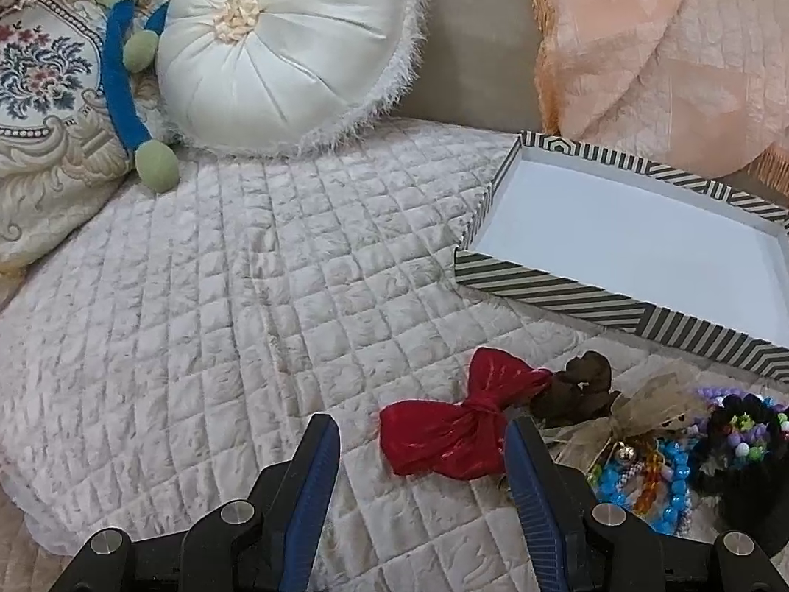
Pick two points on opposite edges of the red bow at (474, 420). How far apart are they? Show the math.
True size ≈ 10.3 cm
Endpoints: (393, 471), (551, 372)
Size in pixels = √((551 - 393)² + (471 - 372)²) = 186 px
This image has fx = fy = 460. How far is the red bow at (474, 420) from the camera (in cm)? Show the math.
Depth = focal length · true size / size in pixels = 460 · 10.3 / 186 = 25.5 cm
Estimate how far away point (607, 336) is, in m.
0.318
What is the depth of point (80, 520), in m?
0.248
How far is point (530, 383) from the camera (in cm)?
25.3
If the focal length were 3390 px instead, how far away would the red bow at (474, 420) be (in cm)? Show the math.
Depth = focal length · true size / size in pixels = 3390 · 10.3 / 186 = 187.7 cm
